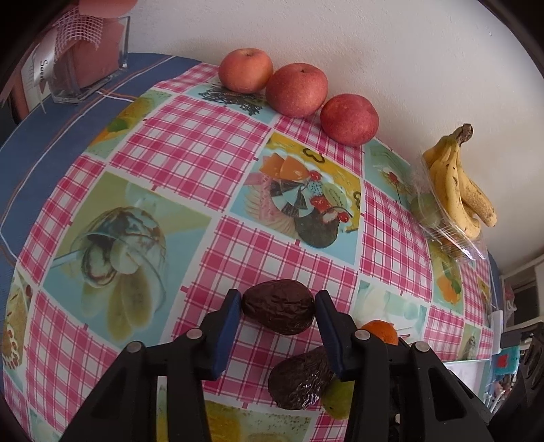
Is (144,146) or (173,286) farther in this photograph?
(144,146)

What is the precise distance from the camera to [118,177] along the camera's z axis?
0.128m

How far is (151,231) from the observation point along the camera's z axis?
126mm

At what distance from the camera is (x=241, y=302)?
117 mm

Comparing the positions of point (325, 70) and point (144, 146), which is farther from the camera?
point (325, 70)

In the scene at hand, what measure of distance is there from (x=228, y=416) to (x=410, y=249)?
23.3cm

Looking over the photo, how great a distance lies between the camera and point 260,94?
23.2 cm

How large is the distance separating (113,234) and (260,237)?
0.359ft

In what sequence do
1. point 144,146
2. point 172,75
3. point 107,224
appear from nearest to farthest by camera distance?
point 107,224
point 144,146
point 172,75

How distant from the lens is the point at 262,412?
10.4 centimetres

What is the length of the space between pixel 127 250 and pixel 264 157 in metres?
0.135

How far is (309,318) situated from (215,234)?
3.24 inches

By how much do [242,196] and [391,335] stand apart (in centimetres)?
15.5

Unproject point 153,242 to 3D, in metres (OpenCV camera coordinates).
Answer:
(-0.082, 0.002, 0.124)

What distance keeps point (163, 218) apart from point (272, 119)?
0.531 feet

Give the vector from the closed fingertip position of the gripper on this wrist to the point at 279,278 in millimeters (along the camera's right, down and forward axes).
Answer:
(3, -8, 13)

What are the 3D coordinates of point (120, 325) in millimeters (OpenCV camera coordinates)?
(-98, 55, 97)

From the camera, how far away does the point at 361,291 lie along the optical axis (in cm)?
16.1

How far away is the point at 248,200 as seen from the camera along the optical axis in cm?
15.6

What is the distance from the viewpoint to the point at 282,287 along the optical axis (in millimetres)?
114

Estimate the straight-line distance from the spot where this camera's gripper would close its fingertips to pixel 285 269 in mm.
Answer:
23

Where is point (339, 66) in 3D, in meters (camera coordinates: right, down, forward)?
(0.090, -0.243, 0.209)

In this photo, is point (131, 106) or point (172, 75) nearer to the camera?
point (131, 106)

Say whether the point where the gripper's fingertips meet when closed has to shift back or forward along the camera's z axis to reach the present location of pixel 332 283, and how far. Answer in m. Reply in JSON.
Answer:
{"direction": "forward", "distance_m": 0.024}

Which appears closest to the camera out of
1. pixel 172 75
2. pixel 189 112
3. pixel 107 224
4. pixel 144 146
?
pixel 107 224

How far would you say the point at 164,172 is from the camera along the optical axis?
0.466ft

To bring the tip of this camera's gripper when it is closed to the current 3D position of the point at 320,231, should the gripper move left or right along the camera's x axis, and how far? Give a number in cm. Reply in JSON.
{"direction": "right", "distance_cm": 3.7}
